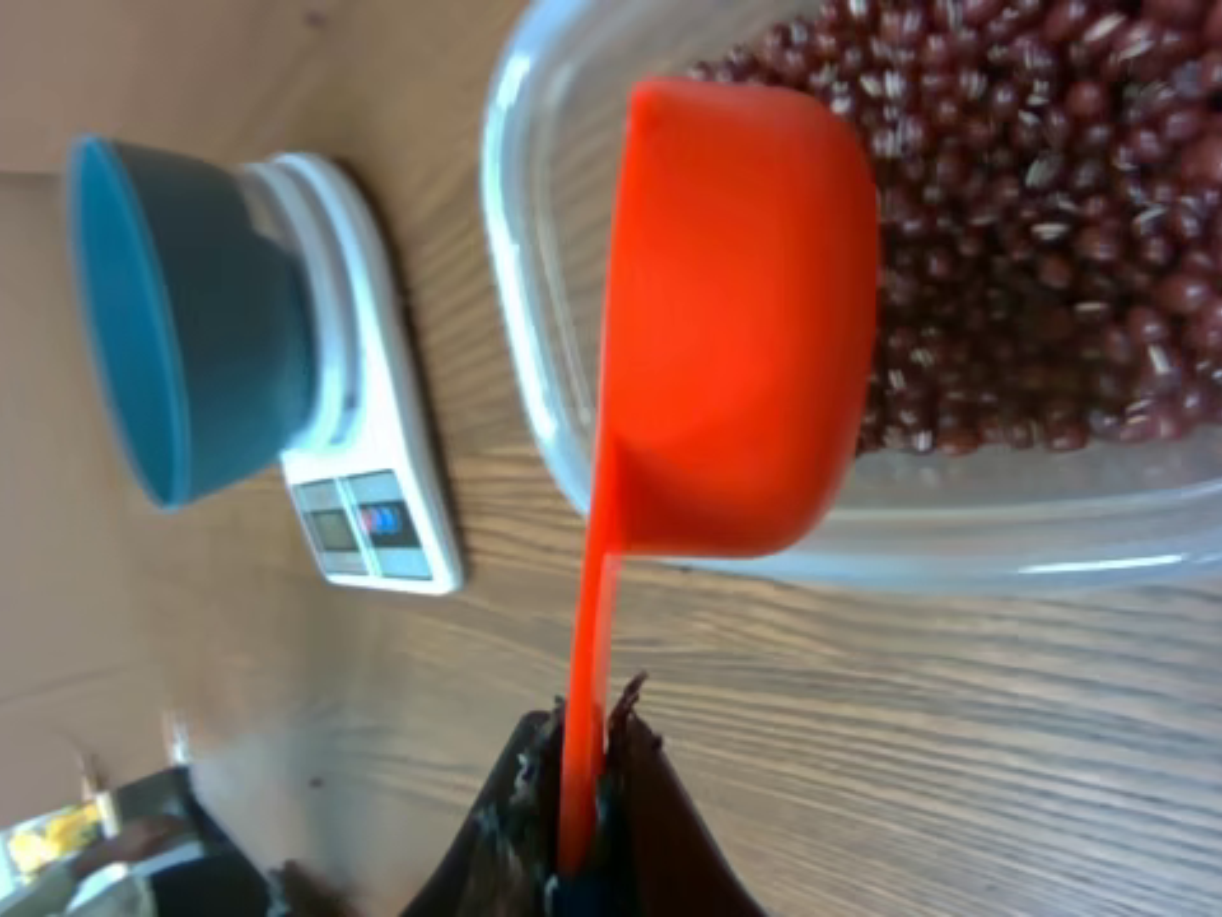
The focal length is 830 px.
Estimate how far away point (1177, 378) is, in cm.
12.7
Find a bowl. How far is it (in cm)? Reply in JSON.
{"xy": [1032, 508], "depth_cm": 17.3}
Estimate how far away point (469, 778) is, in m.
0.427
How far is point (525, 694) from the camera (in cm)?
36.6
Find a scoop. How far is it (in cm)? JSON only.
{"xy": [744, 230], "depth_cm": 9.1}
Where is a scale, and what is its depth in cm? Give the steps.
Location: (360, 459)
Edge pixels: (287, 157), (388, 588)
Size in pixels = √((388 − 287)² + (588 − 157)²) = 443 px
Actual size ≈ 21.1 cm
Depth = focal length × actual size / size in pixels = 830 × 21.1 / 443 = 39.5 cm
